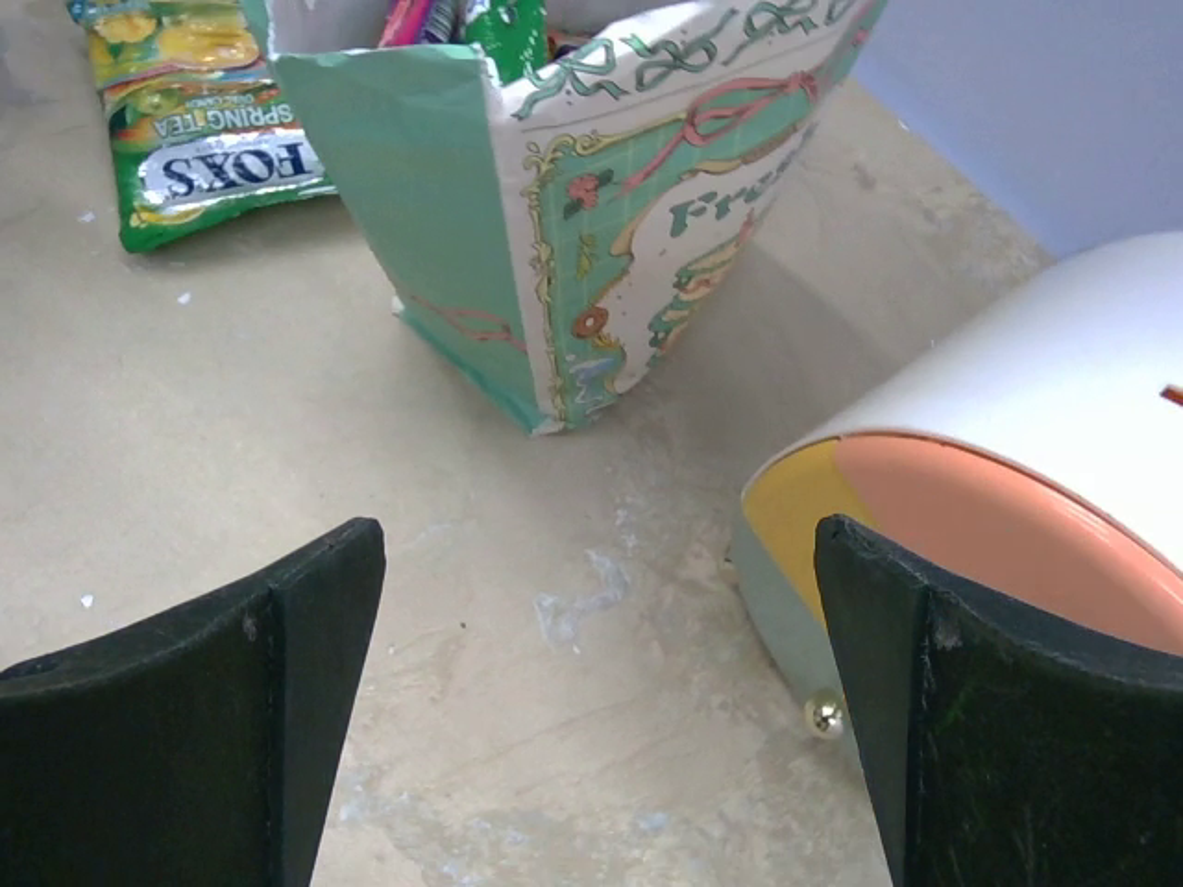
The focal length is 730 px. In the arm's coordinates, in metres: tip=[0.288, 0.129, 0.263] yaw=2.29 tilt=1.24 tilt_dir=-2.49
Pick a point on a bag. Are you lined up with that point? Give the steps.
Bag: at (551, 217)
Spot straight below the gripper: (504, 638)
Error right in the image ≈ -0.003 m
Error up in the image ≈ 0.127 m
Image right, in the arm's axes = (cos(yaw), sin(yaw)) = (cos(2.29), sin(2.29)) = (-0.659, 0.752)
Image up, in the arm's axes = (-sin(yaw), cos(yaw)) = (-0.752, -0.659)
Move = error right × image right + error up × image up = -0.003 × (-0.659, 0.752) + 0.127 × (-0.752, -0.659) = (-0.094, -0.086) m
Target = tip + move = (0.288, 0.129) + (-0.094, -0.086) = (0.194, 0.043) m
Distance to move = √((-0.094)² + (-0.086)²) = 0.127 m
Lined up (within 0.02 m)? 0.127 ≥ 0.02, so no
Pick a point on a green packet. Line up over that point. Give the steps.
Green packet: at (507, 28)
Spot straight below the gripper: (504, 638)
Error right in the image ≈ -0.024 m
Error up in the image ≈ 0.193 m
Image right, in the arm's axes = (cos(yaw), sin(yaw)) = (cos(2.29), sin(2.29)) = (-0.659, 0.752)
Image up, in the arm's axes = (-sin(yaw), cos(yaw)) = (-0.752, -0.659)
Move = error right × image right + error up × image up = -0.024 × (-0.659, 0.752) + 0.193 × (-0.752, -0.659) = (-0.129, -0.145) m
Target = tip + move = (0.288, 0.129) + (-0.129, -0.145) = (0.159, -0.016) m
Distance to move = √((-0.129)² + (-0.145)²) = 0.194 m
Already lined up (within 0.02 m)? 0.194 ≥ 0.02, so no
